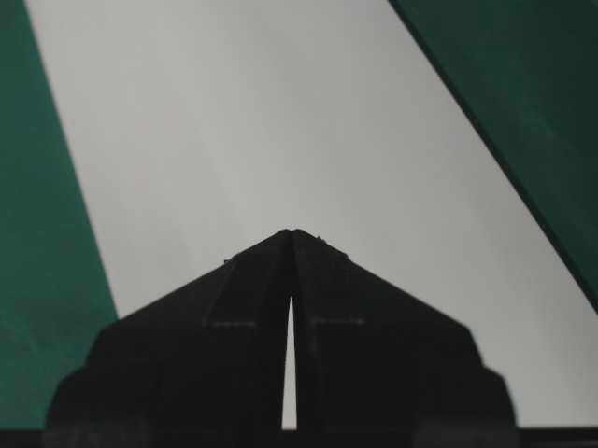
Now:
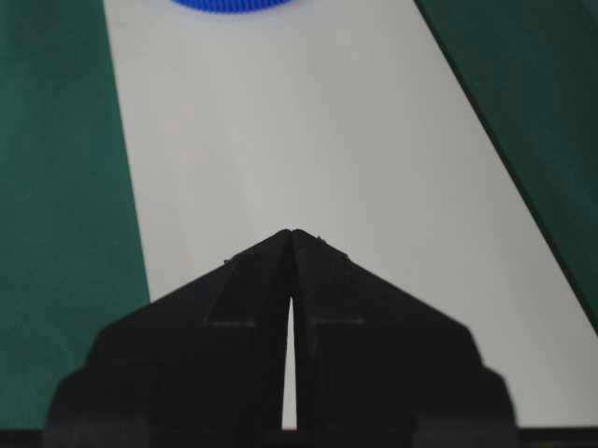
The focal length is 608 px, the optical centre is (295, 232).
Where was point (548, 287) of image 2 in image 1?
[507, 216]
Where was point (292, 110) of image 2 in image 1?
[232, 67]
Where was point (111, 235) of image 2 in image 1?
[60, 219]
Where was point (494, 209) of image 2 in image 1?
[446, 144]
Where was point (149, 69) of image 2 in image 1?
[78, 42]
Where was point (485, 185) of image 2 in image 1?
[435, 120]
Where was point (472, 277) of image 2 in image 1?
[430, 215]
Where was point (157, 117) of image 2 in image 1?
[93, 91]
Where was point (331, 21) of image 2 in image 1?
out of view
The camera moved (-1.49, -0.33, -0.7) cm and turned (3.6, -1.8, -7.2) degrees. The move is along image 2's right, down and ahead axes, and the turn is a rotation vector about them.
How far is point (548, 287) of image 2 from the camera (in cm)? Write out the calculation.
Same point in image 1: (507, 216)
Lens distortion: small
Without the rotation = (507, 216) rotated by (-3.6, 1.8, 7.2) degrees = (527, 282)
Parallax in x = 527 − 548 = -21 px
Pixels from centre = 527 − 295 = 232 px
Depth = (focal length × move right − pixels from centre × move ahead) / parallax = (608 × (-1.49) − 232 × (-0.7)) / (-21) = (-905.92 − (-162.4)) / (-21) = -743.52 / (-21) = 35.4 cm
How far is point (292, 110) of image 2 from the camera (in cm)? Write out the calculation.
Same point in image 1: (232, 67)
Lens distortion: small
Without the rotation = (232, 67) rotated by (-3.6, 1.8, 7.2) degrees = (270, 102)
Parallax in x = 270 − 292 = -22 px
Pixels from centre = 270 − 295 = -25 px
Depth = (focal length × move right − pixels from centre × move ahead) / parallax = (608 × (-1.49) − (-25) × (-0.7)) / (-22) = (-905.92 − 17.5) / (-22) = -923.42 / (-22) = 42.0 cm
